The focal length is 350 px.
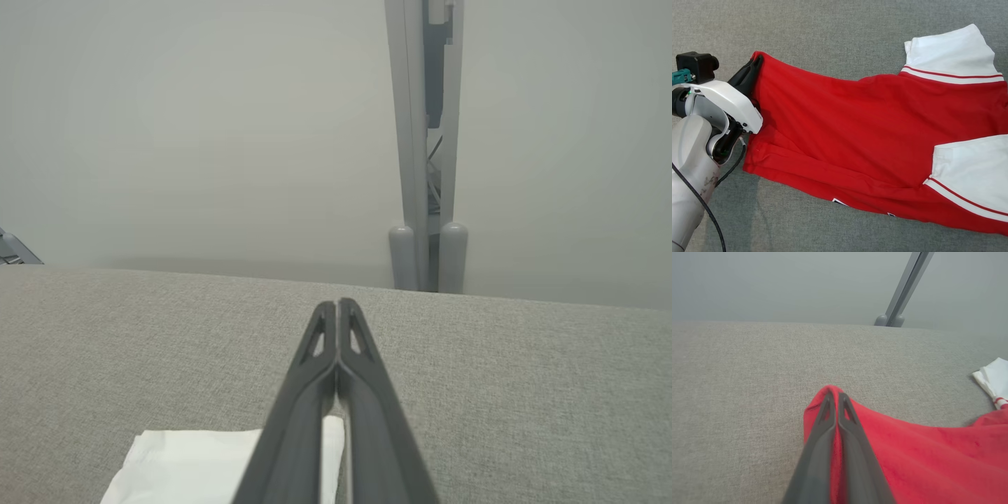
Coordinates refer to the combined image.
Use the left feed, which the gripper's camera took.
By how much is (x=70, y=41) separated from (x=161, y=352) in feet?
1.44

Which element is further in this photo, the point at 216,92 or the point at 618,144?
the point at 216,92

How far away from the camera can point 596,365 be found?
0.675 ft

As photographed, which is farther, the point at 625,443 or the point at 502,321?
the point at 502,321

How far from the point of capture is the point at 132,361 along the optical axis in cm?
27.1

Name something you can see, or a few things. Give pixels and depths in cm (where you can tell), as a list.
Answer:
- plain pale grey wall (165,126): 49.1 cm
- upright grey metal post (421,139)

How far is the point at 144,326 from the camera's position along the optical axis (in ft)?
1.00

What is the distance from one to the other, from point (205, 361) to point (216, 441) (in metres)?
0.07

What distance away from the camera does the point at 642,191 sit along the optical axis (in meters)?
0.39

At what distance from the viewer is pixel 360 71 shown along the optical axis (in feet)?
1.26

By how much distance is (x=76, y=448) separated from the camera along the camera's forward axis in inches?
8.55

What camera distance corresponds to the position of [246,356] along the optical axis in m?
0.25

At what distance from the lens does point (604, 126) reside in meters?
0.36

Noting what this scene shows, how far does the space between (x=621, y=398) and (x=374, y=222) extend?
35.6 cm

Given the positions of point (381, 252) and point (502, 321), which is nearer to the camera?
point (502, 321)

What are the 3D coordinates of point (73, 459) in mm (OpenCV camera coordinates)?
(-175, 138, 211)

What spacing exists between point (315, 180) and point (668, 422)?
0.42m

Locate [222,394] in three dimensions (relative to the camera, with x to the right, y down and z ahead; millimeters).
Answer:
(-78, 99, 229)
